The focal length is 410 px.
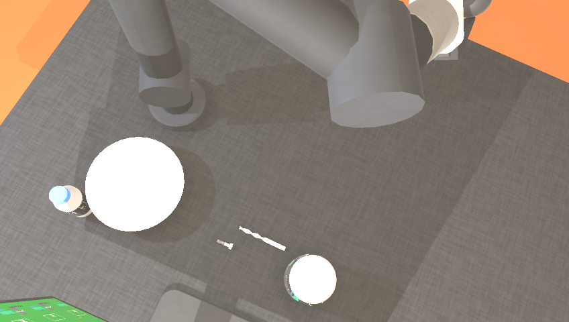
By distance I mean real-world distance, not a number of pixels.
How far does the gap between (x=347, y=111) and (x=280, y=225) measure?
47.4cm

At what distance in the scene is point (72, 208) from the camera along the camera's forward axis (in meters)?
0.731

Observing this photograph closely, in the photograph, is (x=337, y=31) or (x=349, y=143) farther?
(x=349, y=143)

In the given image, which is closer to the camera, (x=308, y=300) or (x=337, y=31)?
(x=337, y=31)

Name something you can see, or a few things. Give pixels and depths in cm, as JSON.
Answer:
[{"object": "bowl", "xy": [134, 184], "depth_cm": 82.1}, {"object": "bottle", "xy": [70, 200], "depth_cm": 71.9}, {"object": "jar", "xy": [310, 279], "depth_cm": 70.8}]

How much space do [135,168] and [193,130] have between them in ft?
0.454

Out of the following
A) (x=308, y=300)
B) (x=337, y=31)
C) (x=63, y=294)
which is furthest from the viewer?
(x=63, y=294)

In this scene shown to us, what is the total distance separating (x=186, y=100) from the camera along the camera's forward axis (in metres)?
0.741

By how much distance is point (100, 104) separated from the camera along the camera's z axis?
865mm

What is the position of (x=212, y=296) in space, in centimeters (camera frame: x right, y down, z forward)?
(-13.6, 25.5, 77.8)

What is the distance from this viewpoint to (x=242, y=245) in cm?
80.8

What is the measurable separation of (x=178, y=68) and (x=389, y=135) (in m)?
0.463

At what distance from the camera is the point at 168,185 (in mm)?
820

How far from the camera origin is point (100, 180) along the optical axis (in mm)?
796

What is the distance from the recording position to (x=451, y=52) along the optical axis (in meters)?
0.536

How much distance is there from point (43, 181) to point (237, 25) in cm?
52.1

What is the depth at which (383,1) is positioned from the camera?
37.6 cm

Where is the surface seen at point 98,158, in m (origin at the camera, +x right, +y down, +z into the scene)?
(-0.352, -0.004, 0.785)
